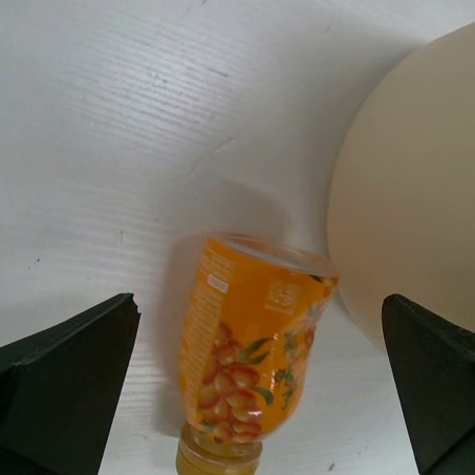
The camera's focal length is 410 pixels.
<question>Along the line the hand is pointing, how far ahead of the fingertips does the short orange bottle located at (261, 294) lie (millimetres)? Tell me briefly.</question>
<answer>Still 6 mm.</answer>
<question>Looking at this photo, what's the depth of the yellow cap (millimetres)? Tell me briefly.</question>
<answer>Somewhere near 182 mm.</answer>
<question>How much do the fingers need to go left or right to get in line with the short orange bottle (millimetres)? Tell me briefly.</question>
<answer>1 mm to the right, more or less.</answer>
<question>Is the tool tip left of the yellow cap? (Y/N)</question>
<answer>N</answer>
